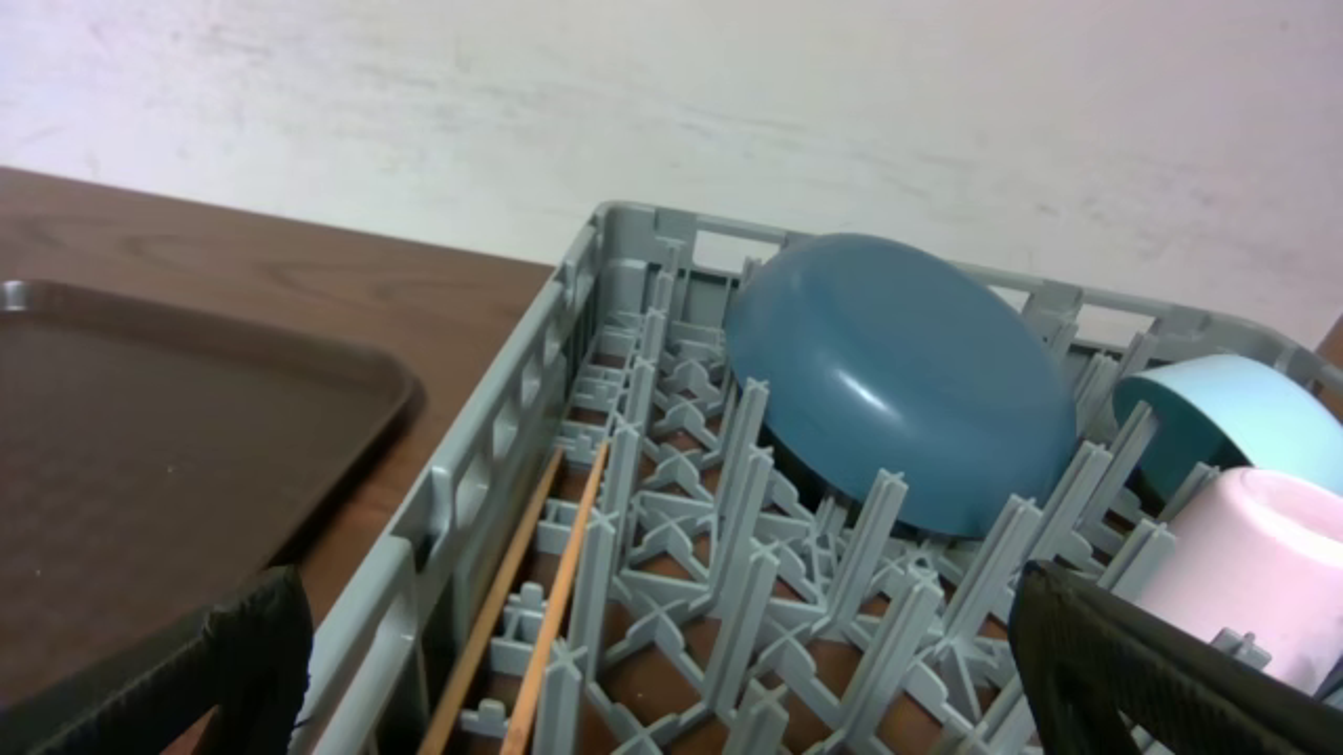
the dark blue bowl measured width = 174 millimetres
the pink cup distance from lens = 255 millimetres
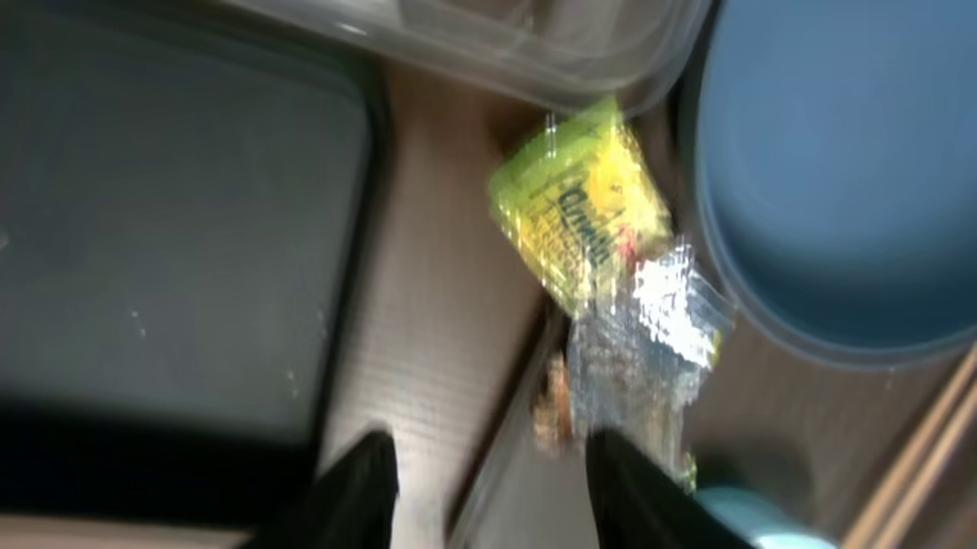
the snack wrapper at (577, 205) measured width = 57 millimetres
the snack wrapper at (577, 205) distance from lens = 187 millimetres
